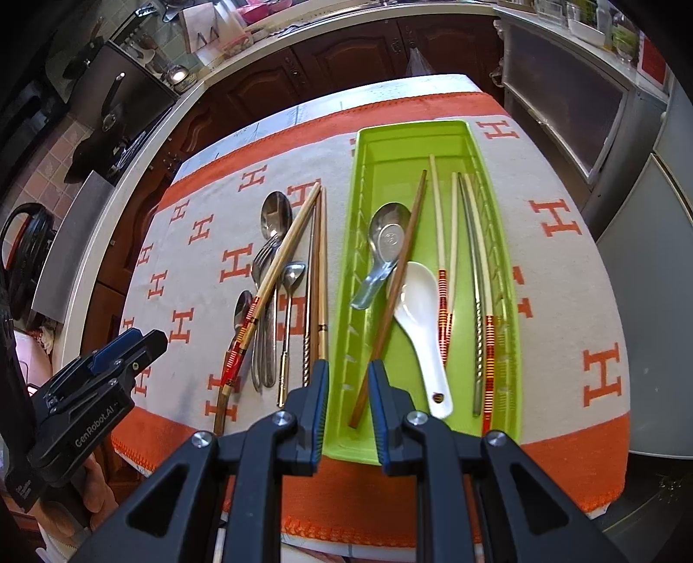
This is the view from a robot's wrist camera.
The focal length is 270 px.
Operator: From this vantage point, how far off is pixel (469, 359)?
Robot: 7.0 inches.
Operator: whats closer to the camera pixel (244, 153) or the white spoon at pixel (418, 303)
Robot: The white spoon at pixel (418, 303).
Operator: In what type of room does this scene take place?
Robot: Kitchen
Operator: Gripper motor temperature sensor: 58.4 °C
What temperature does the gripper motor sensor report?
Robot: 58.4 °C
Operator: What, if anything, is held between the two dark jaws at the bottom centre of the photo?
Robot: Nothing; the jaws are empty.
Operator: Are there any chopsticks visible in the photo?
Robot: Yes, there are several.
